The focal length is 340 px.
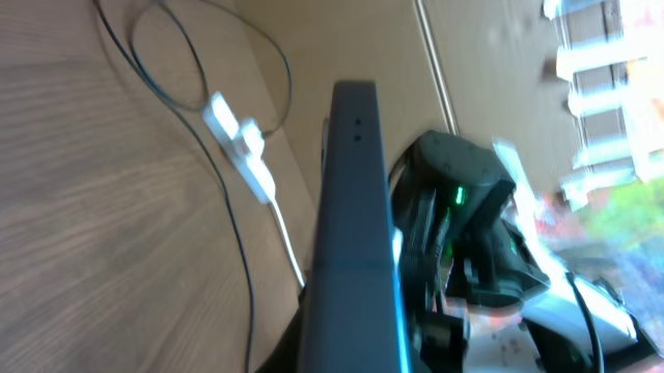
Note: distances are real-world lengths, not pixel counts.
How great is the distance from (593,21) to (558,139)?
28.3cm

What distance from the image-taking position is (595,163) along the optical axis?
2.924 feet

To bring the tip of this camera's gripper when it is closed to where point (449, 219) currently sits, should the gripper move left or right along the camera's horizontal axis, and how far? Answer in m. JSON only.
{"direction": "right", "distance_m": 0.079}

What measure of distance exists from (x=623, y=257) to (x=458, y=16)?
0.840 metres

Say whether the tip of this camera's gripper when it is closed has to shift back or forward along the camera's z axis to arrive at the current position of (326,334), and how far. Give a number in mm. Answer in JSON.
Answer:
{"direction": "back", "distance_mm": 37}

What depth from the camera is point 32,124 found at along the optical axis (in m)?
0.277

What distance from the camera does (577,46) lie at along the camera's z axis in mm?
808

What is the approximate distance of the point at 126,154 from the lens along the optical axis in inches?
14.34

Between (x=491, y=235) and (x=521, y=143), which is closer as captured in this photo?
(x=491, y=235)

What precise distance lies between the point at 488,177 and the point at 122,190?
343 mm

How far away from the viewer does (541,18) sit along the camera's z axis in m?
0.797

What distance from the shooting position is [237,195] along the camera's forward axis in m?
0.574

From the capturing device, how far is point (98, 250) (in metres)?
0.298

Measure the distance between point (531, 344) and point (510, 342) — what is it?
2.3 cm

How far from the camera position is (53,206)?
273 mm

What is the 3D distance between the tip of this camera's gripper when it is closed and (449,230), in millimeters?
161

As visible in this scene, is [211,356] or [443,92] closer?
[211,356]

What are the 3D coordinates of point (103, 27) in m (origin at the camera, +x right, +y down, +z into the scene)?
(-0.269, -0.187, 0.390)

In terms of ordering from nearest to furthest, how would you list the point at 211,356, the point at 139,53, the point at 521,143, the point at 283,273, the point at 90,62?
the point at 90,62, the point at 211,356, the point at 139,53, the point at 283,273, the point at 521,143

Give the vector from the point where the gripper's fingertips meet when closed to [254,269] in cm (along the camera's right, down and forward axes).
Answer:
(-12.7, 10.2, 45.8)

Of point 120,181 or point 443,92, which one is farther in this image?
point 443,92

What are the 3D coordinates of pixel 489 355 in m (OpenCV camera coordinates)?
(0.195, 0.211, 0.418)

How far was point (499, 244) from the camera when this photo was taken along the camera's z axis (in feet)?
0.872

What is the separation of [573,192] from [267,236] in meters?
0.843

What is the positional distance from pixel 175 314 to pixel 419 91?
760 mm

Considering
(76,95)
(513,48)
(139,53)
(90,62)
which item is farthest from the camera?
(513,48)

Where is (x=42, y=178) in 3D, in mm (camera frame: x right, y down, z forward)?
(-237, -7, 271)
